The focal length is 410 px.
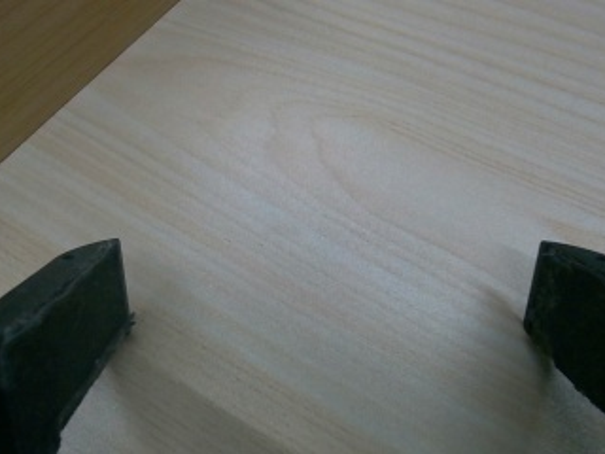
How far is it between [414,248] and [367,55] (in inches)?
2.80

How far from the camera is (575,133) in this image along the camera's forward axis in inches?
4.85

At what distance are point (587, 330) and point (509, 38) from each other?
0.11 meters

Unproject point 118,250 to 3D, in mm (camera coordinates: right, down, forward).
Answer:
(-35, 4, 76)

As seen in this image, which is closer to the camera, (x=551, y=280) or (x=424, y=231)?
(x=551, y=280)

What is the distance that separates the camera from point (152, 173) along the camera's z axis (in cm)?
11.5

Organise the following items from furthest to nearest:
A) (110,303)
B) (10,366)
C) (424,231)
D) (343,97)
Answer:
(343,97)
(424,231)
(110,303)
(10,366)

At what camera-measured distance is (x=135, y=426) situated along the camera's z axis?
85 mm

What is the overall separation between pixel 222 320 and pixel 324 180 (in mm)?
47

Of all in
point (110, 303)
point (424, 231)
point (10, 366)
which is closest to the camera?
point (10, 366)

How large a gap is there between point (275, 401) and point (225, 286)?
0.095 feet

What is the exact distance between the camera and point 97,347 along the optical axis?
0.07 meters

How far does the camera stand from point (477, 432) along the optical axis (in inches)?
3.38

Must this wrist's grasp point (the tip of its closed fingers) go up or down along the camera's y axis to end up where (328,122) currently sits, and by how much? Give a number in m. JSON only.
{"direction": "up", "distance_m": 0.038}

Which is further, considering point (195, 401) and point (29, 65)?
point (29, 65)

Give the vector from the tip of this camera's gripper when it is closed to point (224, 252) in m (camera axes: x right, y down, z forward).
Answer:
(-0.025, 0.000, -0.009)

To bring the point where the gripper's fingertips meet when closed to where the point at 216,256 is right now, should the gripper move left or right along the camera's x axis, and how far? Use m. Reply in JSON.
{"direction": "left", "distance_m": 0.027}

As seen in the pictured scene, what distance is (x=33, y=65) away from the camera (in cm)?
11.1

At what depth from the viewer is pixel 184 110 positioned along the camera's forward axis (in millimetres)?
125

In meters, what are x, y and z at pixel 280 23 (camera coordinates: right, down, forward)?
(-0.008, -0.072, 0.145)

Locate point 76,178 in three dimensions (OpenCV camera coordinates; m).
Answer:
(-0.064, -0.014, 0.113)

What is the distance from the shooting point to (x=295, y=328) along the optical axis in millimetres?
95

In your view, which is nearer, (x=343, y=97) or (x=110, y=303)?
(x=110, y=303)

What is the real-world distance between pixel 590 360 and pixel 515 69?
0.10m

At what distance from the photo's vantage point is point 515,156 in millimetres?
119

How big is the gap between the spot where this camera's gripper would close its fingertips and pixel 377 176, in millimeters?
26

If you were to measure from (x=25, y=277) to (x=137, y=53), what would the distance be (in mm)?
81
